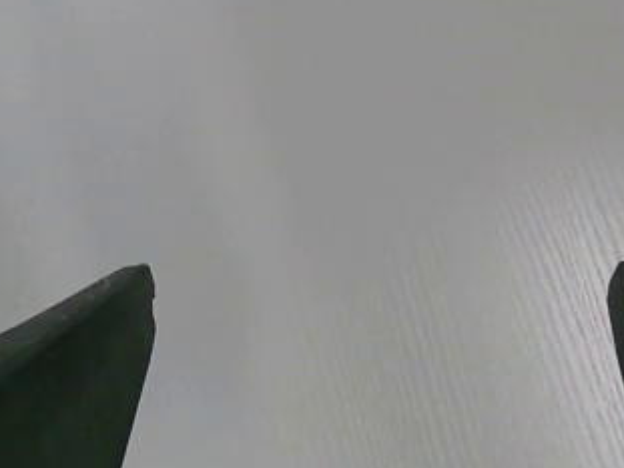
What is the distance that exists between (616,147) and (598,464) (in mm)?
145

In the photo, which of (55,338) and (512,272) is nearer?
(55,338)

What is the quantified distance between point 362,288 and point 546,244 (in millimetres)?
87

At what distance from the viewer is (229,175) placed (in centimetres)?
35.2

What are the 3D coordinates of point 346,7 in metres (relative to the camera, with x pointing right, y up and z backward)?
(0.016, 0.104, -0.355)

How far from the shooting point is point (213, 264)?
0.351 metres

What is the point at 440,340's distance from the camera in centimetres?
34.9

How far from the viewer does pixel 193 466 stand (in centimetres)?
34.9

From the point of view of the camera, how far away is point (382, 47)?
1.161 feet

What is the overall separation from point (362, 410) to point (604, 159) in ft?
0.522

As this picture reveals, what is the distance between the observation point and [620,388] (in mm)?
348

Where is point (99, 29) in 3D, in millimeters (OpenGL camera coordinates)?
(-95, 92, -356)

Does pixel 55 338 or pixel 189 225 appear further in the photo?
pixel 189 225

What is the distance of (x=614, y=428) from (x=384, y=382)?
107mm

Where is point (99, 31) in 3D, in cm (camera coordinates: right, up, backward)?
(-9.4, 9.1, -35.6)

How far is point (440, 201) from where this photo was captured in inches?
13.83

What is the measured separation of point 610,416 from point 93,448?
284 millimetres

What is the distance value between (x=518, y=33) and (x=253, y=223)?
0.150 m

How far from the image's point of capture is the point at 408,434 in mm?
348

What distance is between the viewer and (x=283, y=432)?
349 mm

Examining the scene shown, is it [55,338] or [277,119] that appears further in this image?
[277,119]
